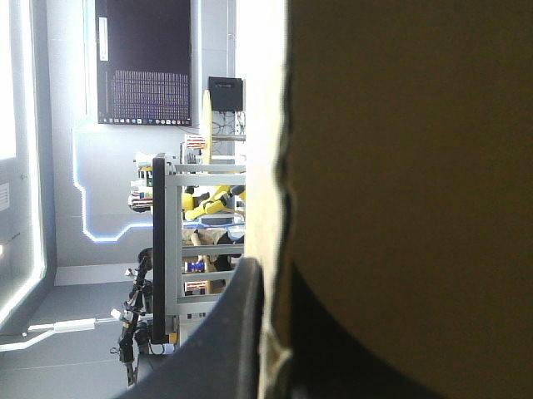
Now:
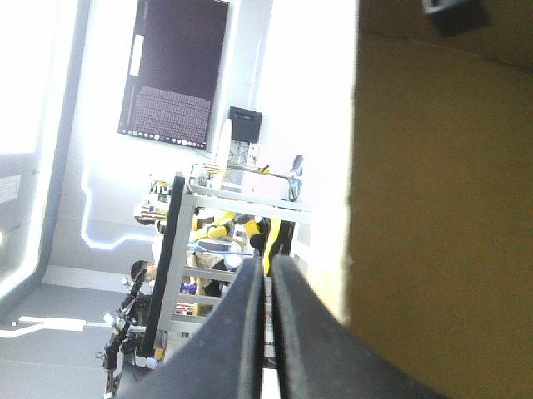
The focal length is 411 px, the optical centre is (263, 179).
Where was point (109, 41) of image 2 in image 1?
[71, 29]
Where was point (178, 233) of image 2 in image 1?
[168, 218]
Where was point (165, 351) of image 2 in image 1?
[179, 334]
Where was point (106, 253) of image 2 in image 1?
[112, 246]
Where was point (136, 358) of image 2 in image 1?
[152, 346]
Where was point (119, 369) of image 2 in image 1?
[136, 361]
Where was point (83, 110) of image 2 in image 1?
[59, 105]
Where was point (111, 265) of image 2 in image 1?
[118, 256]
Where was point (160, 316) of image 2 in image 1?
[165, 303]
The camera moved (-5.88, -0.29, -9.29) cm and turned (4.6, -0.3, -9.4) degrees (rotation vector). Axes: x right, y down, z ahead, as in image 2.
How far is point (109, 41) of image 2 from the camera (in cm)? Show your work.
In image 1: (71, 29)
Lens distortion: small
Corrected for the turn = (71, 29) rotated by (-4.6, 0.3, 9.4) degrees = (103, 38)
Shift in x = 103 - 109 = -6 px, too small to triangulate
Depth ≈ 608.7 cm
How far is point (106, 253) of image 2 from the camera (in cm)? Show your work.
In image 1: (112, 246)
Lens distortion: small
Corrected for the turn = (112, 246) rotated by (-4.6, 0.3, 9.4) degrees = (101, 254)
Shift in x = 101 - 106 = -5 px, too small to triangulate
Depth ≈ 625.4 cm
